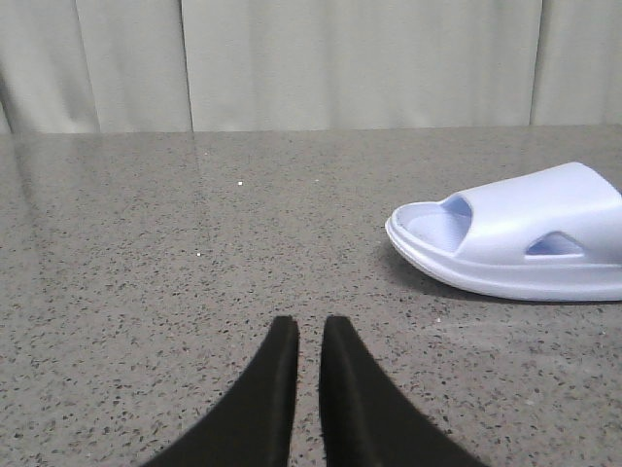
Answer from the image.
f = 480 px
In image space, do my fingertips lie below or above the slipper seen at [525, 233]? Below.
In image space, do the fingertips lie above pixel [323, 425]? Yes.
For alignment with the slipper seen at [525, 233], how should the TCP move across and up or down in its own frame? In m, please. 0.119 metres right / 0.031 metres down.
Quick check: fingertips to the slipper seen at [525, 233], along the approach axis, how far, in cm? Roughly 14.5 centimetres.
